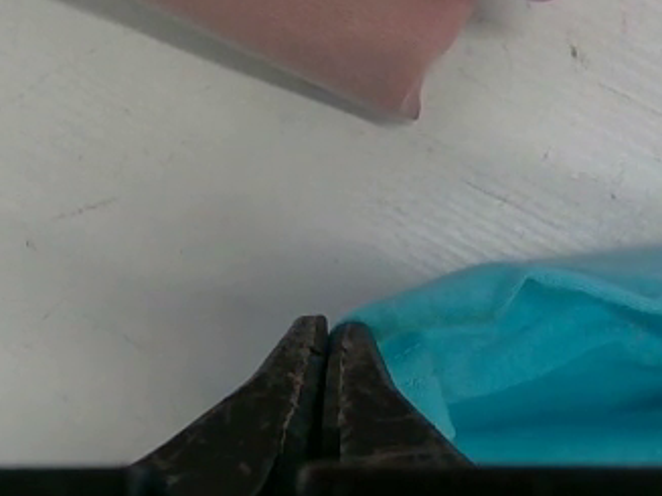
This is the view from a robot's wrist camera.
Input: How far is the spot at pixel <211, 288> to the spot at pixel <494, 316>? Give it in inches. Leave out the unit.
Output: 3
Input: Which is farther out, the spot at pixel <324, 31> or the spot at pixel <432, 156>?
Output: spot at pixel <432, 156>
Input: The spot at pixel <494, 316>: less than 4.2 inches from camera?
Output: no
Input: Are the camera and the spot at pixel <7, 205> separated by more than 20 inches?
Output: no
